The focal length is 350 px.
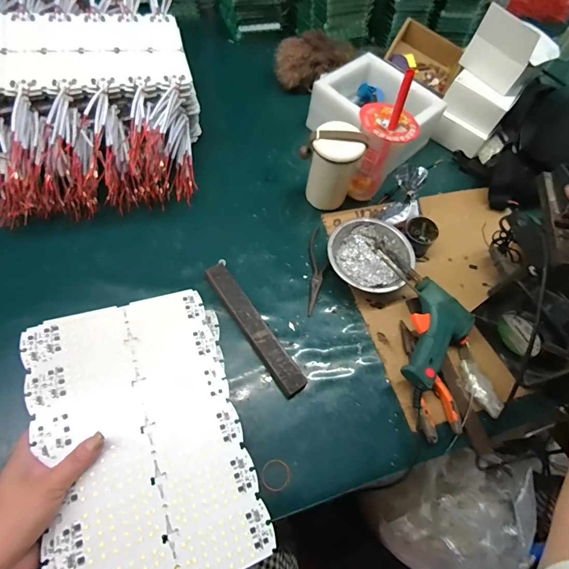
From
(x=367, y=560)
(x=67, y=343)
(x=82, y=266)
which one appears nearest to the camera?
(x=67, y=343)

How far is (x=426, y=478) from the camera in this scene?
576 millimetres

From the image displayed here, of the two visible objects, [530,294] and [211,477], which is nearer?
[211,477]

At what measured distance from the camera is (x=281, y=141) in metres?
0.686

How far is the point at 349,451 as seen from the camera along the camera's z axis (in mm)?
427

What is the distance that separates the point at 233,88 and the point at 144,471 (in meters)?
0.756

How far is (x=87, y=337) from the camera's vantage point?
397mm

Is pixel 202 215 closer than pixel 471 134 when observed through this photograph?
Yes

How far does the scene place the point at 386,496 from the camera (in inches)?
22.36

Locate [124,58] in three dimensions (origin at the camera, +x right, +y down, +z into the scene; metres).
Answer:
(-0.247, -0.347, 0.546)

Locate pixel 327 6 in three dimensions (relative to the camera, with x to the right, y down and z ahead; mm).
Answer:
(84, -545, 695)

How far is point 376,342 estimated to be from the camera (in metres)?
0.501

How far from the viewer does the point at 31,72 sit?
0.500m

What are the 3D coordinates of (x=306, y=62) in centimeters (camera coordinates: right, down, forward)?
(4.3, -43.4, 69.5)

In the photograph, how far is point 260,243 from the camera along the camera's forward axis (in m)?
0.563

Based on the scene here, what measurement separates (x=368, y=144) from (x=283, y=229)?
0.180m

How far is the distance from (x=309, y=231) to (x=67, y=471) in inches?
17.12

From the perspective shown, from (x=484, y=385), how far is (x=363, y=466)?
0.622 ft

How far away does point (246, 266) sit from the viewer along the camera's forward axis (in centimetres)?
53.9

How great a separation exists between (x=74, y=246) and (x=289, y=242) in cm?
31.6

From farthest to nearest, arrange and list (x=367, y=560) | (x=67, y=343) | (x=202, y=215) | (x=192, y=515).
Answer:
(x=367, y=560)
(x=202, y=215)
(x=67, y=343)
(x=192, y=515)

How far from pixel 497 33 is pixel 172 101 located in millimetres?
559

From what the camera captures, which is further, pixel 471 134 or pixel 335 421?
pixel 471 134
